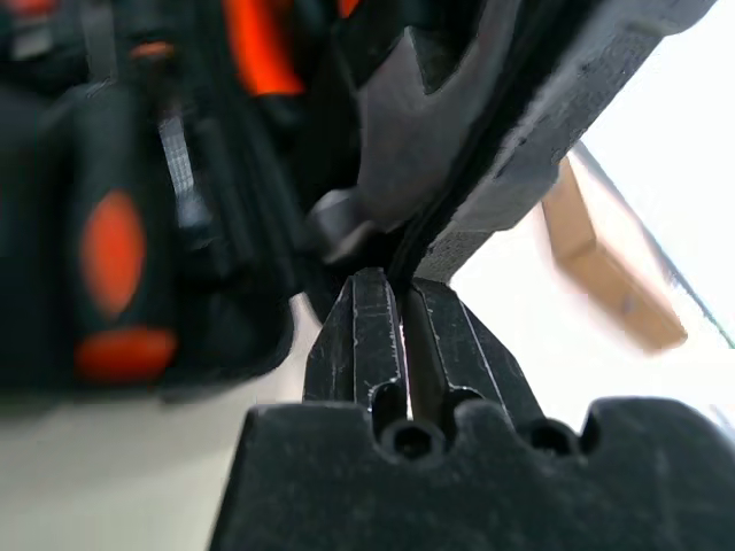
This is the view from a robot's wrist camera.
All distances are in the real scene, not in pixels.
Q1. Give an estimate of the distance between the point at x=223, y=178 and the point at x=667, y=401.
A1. Around 0.128m.

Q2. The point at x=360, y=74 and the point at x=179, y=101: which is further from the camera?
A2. The point at x=179, y=101.

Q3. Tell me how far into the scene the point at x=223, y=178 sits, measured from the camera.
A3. Around 0.144m.

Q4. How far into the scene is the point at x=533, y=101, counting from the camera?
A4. Around 0.081m.

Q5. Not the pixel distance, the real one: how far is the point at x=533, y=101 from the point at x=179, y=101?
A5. Around 0.119m.

